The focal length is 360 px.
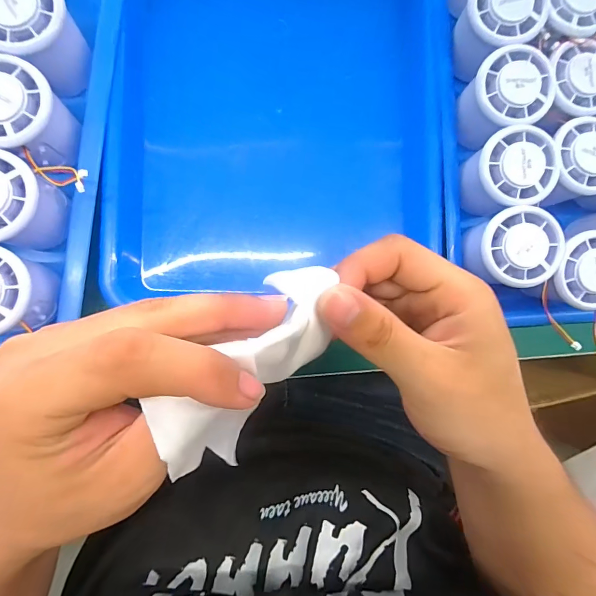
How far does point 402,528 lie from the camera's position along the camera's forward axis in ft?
0.950

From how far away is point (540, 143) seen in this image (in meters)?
0.254

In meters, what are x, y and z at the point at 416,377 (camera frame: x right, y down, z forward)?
(0.051, 0.035, 0.157)

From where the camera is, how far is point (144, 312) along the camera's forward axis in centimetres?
13.6

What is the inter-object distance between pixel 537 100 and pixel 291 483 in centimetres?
34.2

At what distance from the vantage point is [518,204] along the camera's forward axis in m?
0.254

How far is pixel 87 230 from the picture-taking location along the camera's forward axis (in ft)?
0.811

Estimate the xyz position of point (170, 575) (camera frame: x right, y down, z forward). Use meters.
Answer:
(-0.091, 0.199, 0.259)

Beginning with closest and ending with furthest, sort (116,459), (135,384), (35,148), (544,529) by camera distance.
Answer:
1. (135,384)
2. (116,459)
3. (544,529)
4. (35,148)

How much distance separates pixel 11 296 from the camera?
0.216m

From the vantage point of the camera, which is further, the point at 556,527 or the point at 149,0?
the point at 149,0

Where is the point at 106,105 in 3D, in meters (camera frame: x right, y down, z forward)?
(-0.133, -0.134, 0.250)

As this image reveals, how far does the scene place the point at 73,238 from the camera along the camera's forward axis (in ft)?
0.797

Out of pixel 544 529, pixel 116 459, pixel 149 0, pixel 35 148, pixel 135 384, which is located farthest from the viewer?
pixel 149 0

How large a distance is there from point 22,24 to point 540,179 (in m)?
0.351

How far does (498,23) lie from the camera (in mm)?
253

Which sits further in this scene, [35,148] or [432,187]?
[432,187]

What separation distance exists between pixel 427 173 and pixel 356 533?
28.3 cm

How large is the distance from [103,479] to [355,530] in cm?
21.5

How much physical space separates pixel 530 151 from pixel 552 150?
0.019 metres

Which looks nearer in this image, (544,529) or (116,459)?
(116,459)

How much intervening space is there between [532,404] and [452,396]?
0.632 meters

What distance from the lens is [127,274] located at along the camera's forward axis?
26.4 centimetres
